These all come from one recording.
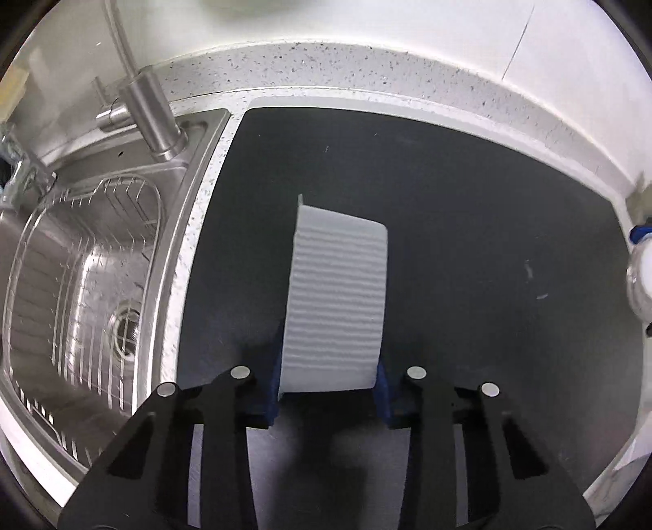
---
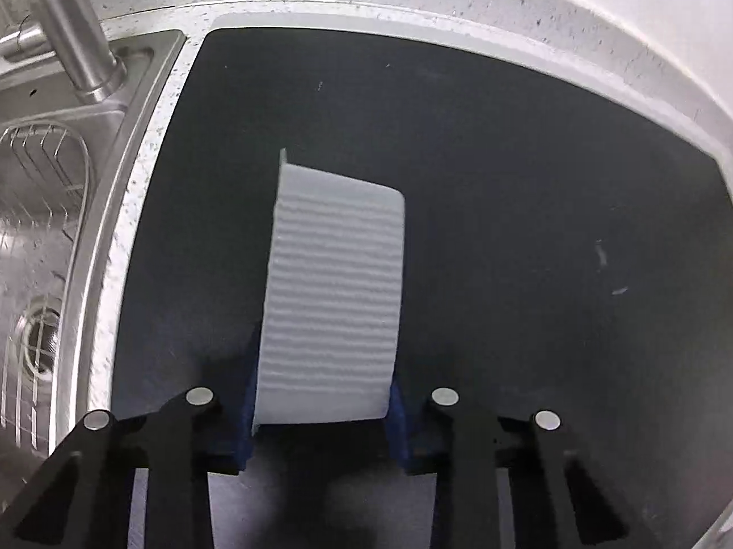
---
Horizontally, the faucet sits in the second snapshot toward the left.
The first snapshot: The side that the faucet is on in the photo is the left.
